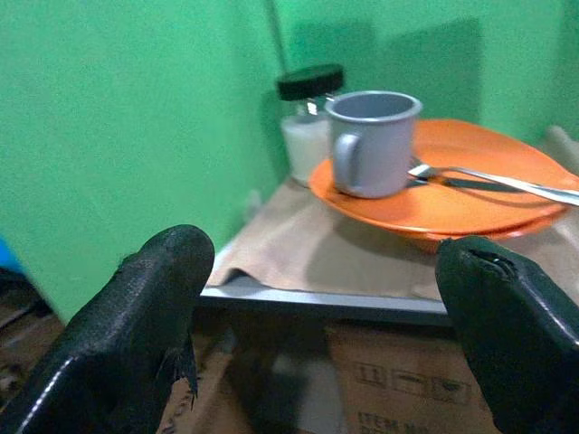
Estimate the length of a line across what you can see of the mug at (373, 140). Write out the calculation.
Actual size ~ 10.5 cm
Opposite edges: (373, 90), (373, 198)
Size in the image = 198 - 90 = 108 px
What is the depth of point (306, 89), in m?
0.457
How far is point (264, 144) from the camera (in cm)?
49.9
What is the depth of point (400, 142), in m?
0.314
